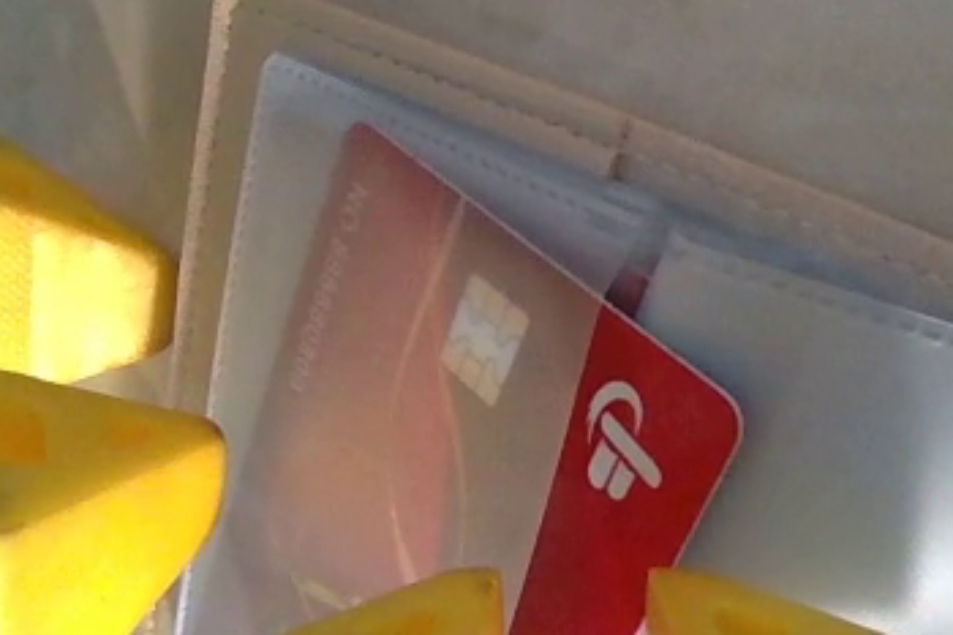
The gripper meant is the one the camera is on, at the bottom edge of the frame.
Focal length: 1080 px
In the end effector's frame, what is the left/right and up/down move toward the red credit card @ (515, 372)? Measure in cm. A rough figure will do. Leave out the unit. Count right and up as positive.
-1, 1
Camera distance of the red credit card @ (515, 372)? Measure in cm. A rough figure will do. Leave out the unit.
11
